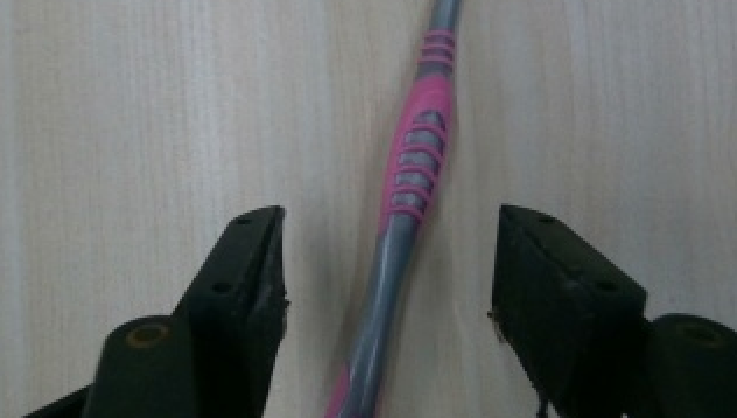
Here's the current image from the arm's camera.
Input: Quick one: the surface at column 169, row 344 or the handle at column 413, row 162, which is farther out from the camera?
Output: the handle at column 413, row 162
Input: Could you estimate how far the surface at column 208, row 388 is from the camera? Use millimetres.
Output: 71 mm
Input: How far away does the surface at column 113, row 176 sit from the point where this was shot? Use millimetres.
Output: 127 mm
Input: Hey, which is nearer the camera, the surface at column 225, row 416 or the surface at column 591, row 162?
Output: the surface at column 225, row 416
Input: How far is the surface at column 306, row 374 from me, looking through this camera? Use millimetres.
Output: 126 mm
